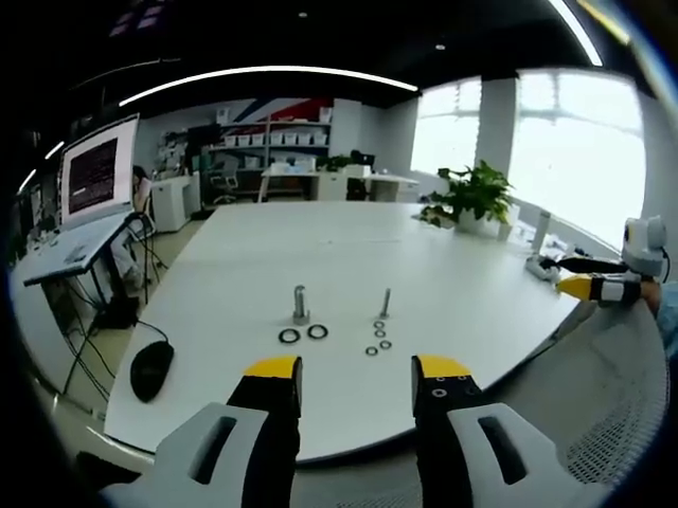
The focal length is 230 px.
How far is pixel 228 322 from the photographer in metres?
0.344

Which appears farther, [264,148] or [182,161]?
[264,148]

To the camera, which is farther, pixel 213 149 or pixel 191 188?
pixel 213 149

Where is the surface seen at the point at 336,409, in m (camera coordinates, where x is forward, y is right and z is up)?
(0.233, -0.021, -0.189)

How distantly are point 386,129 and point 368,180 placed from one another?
6.558 feet

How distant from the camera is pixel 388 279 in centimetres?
53.3

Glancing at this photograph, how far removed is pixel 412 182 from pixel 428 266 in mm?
3074

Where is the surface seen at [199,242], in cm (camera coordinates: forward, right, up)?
(62.6, -51.6, 4.8)

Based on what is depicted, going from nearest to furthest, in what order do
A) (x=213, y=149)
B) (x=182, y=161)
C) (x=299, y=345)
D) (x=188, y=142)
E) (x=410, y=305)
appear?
(x=299, y=345)
(x=410, y=305)
(x=188, y=142)
(x=182, y=161)
(x=213, y=149)

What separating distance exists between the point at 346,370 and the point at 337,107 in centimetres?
607.2

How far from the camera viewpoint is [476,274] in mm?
600

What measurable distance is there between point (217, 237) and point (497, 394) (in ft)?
2.818

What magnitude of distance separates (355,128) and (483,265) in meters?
5.631

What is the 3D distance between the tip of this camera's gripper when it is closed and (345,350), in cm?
22.4

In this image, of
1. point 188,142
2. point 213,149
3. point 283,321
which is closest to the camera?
point 283,321

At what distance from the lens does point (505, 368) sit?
28.5cm

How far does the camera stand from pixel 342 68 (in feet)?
10.154

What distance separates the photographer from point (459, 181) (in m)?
0.984

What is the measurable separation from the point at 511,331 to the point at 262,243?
2.330 feet

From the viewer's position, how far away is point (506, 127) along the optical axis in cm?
195.7

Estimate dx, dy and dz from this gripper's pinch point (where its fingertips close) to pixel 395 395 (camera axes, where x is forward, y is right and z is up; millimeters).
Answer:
(133, 60, -135)

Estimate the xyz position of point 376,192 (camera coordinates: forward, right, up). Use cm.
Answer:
(414.7, 45.0, 124.5)

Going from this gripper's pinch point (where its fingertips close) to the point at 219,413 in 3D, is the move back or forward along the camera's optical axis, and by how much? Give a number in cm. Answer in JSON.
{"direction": "back", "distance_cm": 7.2}

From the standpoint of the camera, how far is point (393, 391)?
26.4cm

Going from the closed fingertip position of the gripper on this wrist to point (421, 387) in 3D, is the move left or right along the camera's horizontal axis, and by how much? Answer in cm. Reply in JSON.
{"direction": "right", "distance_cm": 3.0}

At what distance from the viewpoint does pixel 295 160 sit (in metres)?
5.035
